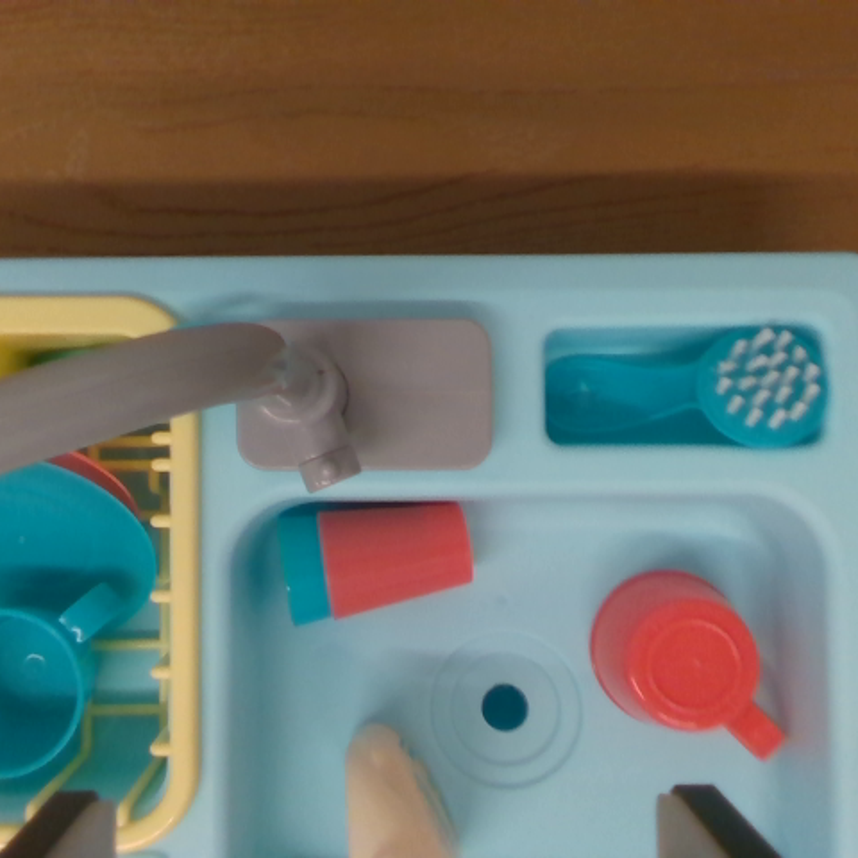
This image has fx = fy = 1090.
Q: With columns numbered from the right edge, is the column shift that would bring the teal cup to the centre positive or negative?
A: negative
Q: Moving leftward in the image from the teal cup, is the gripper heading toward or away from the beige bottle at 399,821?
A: away from
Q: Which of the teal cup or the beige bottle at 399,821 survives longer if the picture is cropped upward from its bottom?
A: the teal cup
